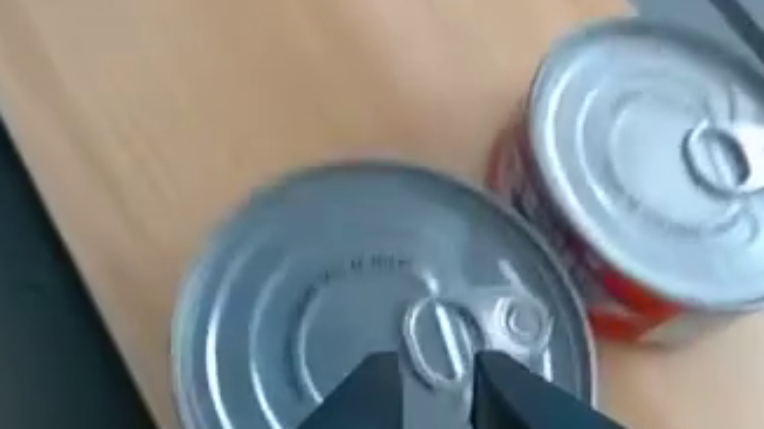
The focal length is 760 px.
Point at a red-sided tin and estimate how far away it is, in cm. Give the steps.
Location: (678, 169)
Opposite edges: (565, 39), (759, 310)
Size in the image = sqrt((759 - 565)**2 + (310 - 39)**2) = 333 px
Real size ~ 8.1 cm
Depth = focal length * real size / size in the image = 760 * 8.1 / 333 = 18.5 cm
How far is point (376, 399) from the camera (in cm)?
8.7
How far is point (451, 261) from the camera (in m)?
0.162
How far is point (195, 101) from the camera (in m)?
0.202
